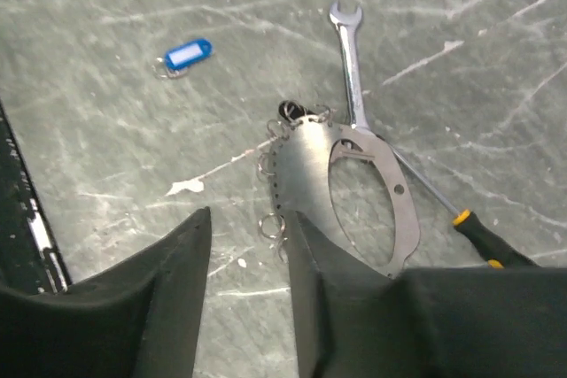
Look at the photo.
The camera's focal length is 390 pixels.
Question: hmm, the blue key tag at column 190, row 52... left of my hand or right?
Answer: left

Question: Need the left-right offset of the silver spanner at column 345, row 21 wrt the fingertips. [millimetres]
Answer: right: 85 millimeters

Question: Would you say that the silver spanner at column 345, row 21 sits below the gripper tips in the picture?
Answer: no

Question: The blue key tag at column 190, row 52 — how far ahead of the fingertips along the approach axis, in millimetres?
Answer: 248 millimeters

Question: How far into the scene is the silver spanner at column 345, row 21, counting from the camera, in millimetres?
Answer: 386 millimeters

